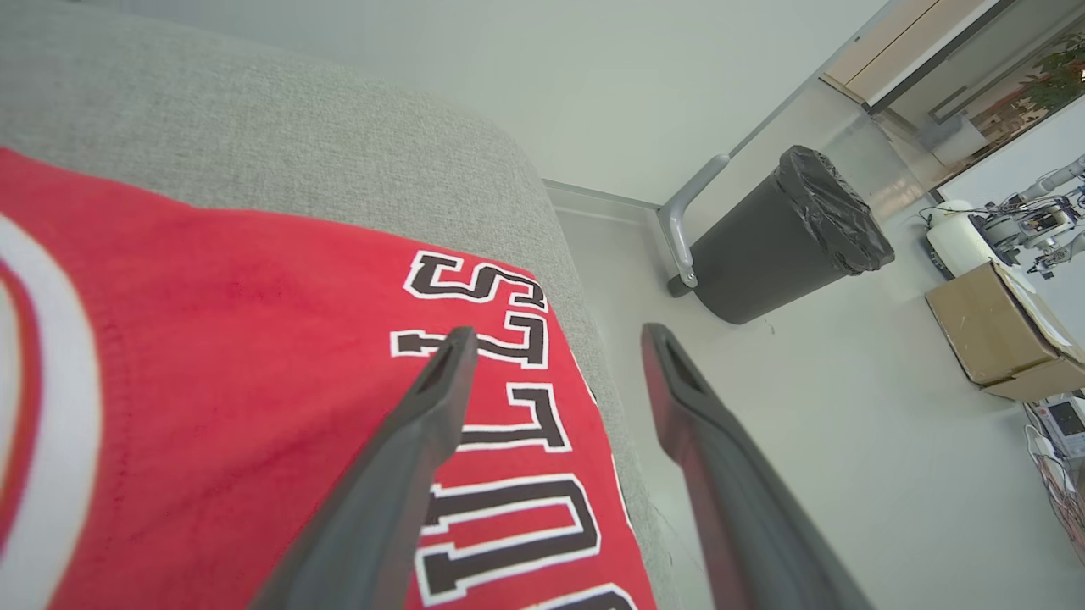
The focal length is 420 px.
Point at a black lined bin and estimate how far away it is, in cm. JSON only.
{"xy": [788, 237], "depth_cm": 77.0}
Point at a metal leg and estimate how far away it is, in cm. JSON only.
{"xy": [677, 239], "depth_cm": 93.4}
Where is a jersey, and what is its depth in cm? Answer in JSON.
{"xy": [254, 382], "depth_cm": 10.1}
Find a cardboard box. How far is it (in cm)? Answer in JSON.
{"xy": [999, 338], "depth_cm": 147.7}
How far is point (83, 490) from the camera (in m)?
0.074
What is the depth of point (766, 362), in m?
1.021
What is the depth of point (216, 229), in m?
0.111
